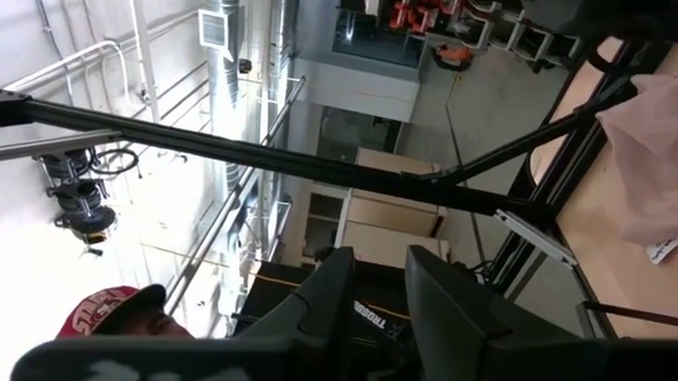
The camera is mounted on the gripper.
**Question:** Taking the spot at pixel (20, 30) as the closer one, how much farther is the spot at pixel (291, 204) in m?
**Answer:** 2.89 m.

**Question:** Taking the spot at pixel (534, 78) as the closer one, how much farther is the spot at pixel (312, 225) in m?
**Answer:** 2.40 m.

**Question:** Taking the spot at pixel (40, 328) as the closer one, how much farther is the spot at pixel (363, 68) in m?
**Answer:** 2.94 m.

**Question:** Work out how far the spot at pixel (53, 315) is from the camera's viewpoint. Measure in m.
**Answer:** 2.61 m.

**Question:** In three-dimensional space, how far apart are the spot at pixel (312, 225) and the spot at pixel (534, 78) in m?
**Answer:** 3.22 m.

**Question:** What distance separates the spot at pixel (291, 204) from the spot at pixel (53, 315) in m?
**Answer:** 2.84 m.

